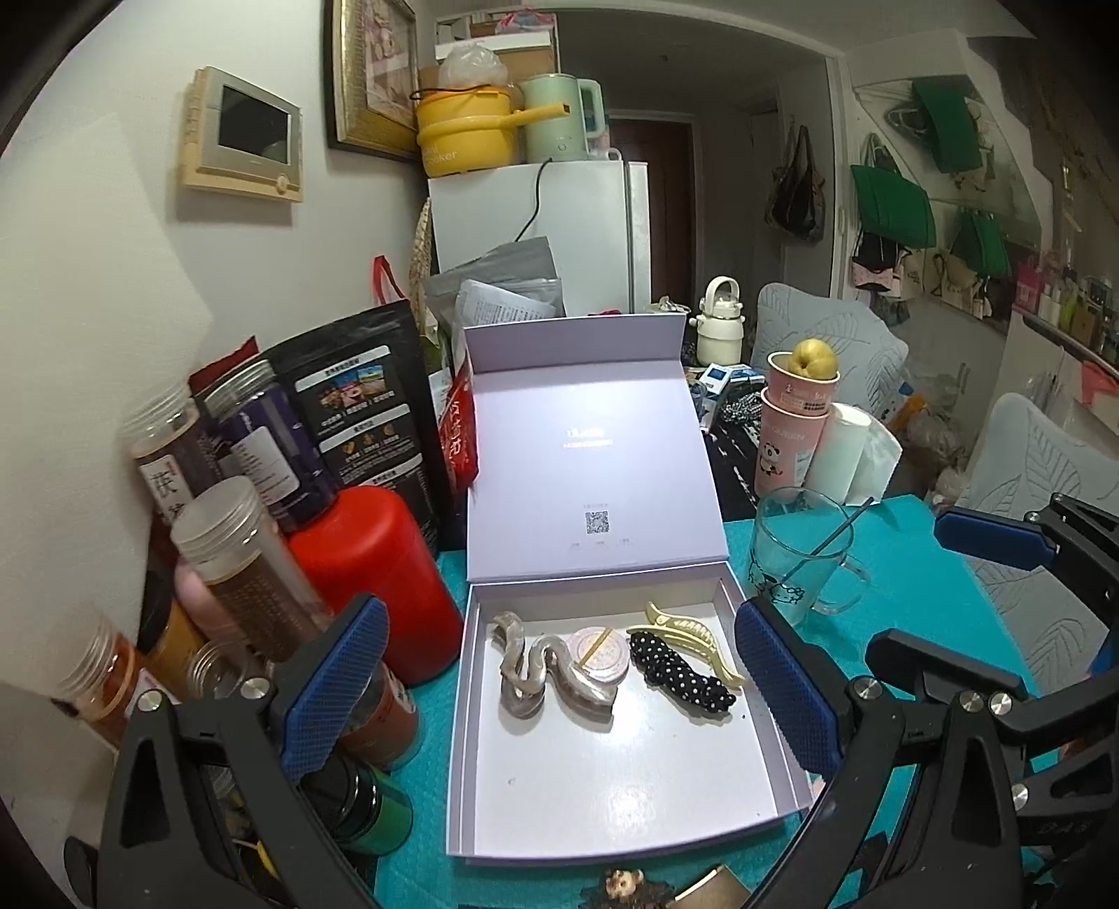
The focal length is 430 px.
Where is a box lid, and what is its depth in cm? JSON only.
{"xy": [592, 456], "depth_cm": 39.0}
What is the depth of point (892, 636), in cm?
8.7
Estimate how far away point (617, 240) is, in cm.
89.2
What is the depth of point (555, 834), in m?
0.214
